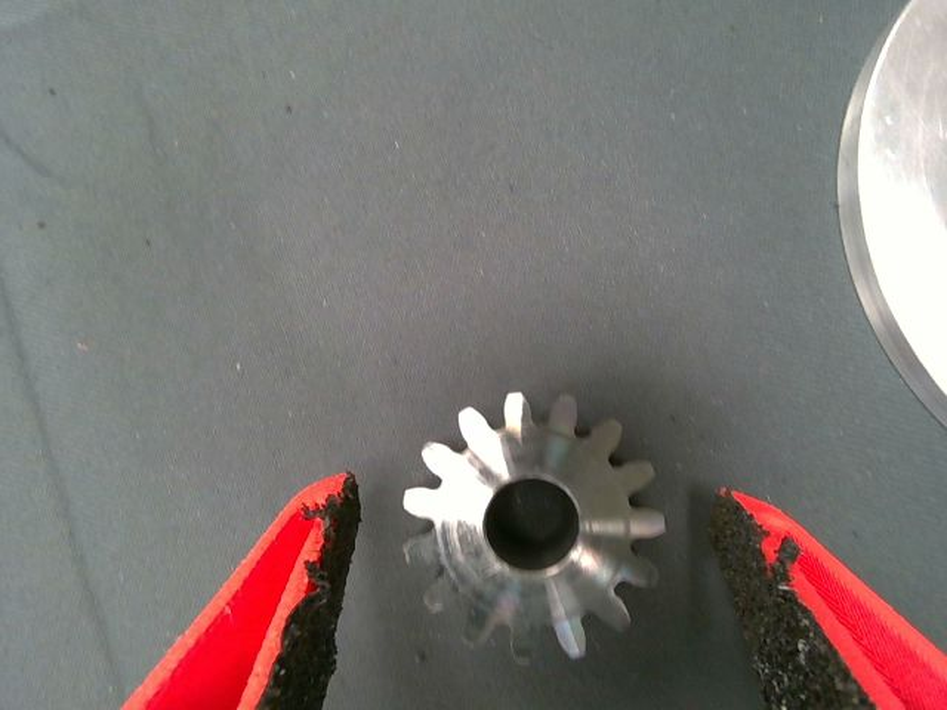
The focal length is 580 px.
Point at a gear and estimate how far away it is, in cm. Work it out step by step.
Position in the image: (530, 511)
Endpoints: (434, 526), (663, 526)
Size in pixels = 663 - 434 = 229 px
Physical size ≈ 3.9 cm
Depth = focal length · physical size / size in pixels = 580 · 3.9 / 229 = 9.9 cm
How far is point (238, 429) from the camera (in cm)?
11.9
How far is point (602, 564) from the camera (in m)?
0.092
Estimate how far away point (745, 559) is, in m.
0.088
